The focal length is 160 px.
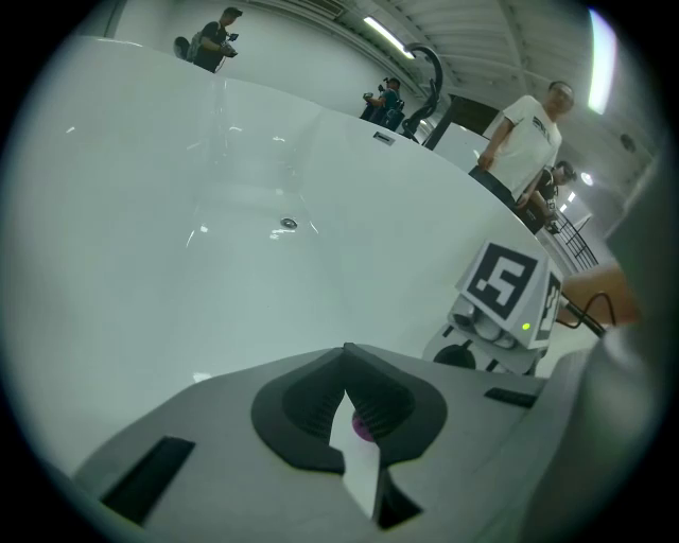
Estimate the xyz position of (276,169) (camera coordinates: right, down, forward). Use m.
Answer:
(-0.385, -0.573, 0.815)

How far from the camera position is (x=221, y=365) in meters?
0.241

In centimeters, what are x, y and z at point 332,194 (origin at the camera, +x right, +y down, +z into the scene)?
(-3.7, -28.5, 60.0)

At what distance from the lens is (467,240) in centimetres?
28.3

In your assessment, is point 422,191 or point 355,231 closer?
point 422,191

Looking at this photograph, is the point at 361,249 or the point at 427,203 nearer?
the point at 427,203

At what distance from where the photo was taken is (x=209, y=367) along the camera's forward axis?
8.93 inches

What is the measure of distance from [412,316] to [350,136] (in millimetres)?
702

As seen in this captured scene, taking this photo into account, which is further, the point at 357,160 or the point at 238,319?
the point at 357,160

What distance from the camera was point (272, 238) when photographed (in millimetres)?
506

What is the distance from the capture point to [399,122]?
0.431 m

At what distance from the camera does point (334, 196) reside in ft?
1.941

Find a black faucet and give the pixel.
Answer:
(437,72)

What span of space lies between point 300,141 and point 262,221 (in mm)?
676

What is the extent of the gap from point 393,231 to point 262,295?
0.380 meters

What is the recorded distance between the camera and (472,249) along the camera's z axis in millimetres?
274

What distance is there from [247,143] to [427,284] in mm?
1096

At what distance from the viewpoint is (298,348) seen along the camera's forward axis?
1.117 ft
